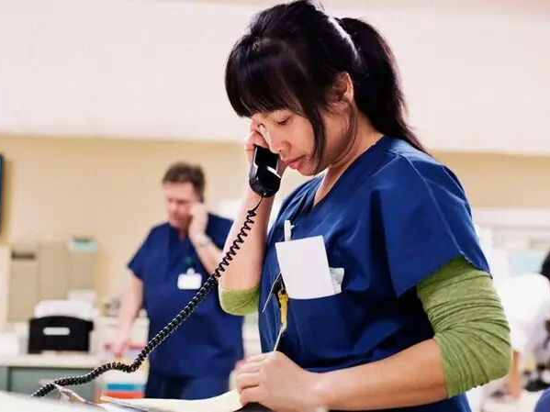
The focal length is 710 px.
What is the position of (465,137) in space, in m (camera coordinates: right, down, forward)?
(1.43, -0.52, 5.39)

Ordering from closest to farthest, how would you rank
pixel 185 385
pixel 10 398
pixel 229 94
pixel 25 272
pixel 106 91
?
1. pixel 10 398
2. pixel 229 94
3. pixel 185 385
4. pixel 106 91
5. pixel 25 272

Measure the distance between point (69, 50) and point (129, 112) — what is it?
1.24 m

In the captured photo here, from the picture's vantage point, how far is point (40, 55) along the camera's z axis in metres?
3.61

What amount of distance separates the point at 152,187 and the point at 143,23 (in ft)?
8.01

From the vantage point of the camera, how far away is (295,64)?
0.76 metres

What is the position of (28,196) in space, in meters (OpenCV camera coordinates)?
(-1.89, -0.07, 5.39)

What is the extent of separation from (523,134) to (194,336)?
11.4 ft

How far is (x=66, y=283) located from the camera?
5103 mm

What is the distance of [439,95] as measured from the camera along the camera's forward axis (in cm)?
434

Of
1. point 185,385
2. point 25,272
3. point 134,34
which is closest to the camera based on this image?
point 185,385

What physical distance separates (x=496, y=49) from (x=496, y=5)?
0.76 m

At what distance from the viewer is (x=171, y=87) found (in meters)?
4.16

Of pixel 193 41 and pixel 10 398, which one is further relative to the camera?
pixel 193 41

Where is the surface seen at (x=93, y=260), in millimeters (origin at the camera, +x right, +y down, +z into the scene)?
(-1351, 403, 5232)

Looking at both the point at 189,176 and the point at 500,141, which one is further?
the point at 500,141

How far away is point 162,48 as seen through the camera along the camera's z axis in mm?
3485

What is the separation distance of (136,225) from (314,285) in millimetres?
4839

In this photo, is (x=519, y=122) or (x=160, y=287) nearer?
(x=160, y=287)

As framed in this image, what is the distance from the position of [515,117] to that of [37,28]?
10.3 feet

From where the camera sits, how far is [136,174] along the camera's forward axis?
5.48m

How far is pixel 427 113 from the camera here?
4.72 metres

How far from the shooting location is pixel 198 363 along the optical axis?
2707 millimetres
